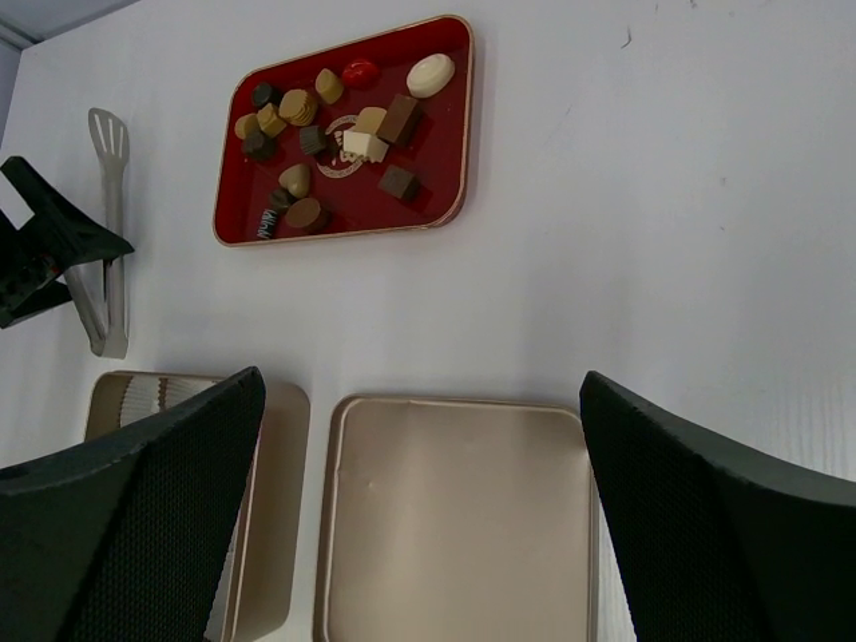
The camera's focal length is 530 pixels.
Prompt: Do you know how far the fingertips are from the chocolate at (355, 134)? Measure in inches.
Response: Approximately 11.8 in.

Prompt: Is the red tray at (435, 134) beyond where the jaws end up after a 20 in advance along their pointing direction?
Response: Nope.

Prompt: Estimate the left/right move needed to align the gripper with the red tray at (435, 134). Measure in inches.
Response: 0.2 in to the right.

